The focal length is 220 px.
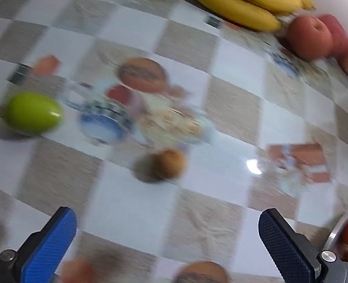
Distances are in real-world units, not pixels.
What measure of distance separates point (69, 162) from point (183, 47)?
0.172 m

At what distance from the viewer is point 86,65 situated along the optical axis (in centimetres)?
20.3

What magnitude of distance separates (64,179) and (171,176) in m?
0.090

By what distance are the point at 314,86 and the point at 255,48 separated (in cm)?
10.8

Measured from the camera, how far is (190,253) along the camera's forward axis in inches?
6.62

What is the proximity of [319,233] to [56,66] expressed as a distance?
34.5 cm

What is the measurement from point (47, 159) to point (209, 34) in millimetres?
228

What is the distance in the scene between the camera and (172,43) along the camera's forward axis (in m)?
0.232

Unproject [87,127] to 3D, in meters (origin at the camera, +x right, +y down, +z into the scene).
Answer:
(-0.076, -0.013, 0.184)

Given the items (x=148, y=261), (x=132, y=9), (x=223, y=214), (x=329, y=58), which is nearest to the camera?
(x=148, y=261)

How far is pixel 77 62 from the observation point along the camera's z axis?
201 mm

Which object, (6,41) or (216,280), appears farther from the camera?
(6,41)

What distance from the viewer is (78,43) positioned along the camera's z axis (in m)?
0.208

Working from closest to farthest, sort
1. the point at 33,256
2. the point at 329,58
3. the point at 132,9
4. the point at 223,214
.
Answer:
the point at 33,256 < the point at 223,214 < the point at 132,9 < the point at 329,58

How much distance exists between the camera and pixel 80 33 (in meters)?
0.213

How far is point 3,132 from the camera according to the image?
16.4cm

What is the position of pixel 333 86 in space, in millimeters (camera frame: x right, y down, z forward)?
(265, -91, 285)

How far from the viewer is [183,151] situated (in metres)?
0.195

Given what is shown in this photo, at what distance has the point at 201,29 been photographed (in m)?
0.248

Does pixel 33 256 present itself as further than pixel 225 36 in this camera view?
No

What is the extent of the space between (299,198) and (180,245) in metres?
0.139

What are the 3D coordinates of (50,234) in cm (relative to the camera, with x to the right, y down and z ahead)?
(-5.2, 4.0, 7.7)

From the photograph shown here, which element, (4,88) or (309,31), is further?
(309,31)
